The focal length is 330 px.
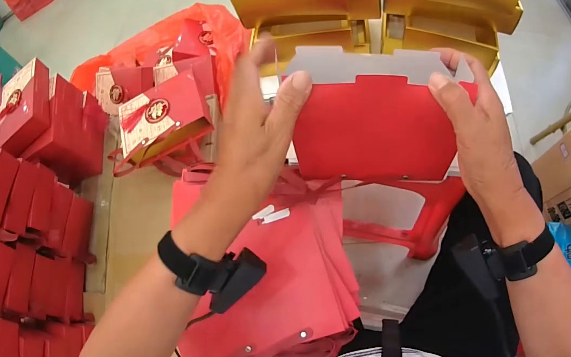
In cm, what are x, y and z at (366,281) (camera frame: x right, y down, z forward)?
(21.4, 27.2, 82.8)

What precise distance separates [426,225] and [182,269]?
0.497 meters

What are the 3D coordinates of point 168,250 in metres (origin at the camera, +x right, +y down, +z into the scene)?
(-0.105, 0.062, 0.278)

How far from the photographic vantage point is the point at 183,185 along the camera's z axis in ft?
1.444

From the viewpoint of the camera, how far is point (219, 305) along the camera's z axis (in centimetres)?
31.6

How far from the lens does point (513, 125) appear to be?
0.857m

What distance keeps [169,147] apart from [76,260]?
0.332 metres

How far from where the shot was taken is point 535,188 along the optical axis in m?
0.432

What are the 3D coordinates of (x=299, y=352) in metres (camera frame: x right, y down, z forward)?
(0.015, 0.213, 0.367)

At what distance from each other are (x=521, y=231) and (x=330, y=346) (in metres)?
0.262

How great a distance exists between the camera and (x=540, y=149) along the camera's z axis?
81.6 cm

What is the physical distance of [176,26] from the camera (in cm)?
87.6

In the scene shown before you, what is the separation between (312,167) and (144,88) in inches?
23.29

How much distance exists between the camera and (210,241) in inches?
10.78

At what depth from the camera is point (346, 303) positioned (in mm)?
378

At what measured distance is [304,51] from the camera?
0.295 m

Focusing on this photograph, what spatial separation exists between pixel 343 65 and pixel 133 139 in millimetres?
452
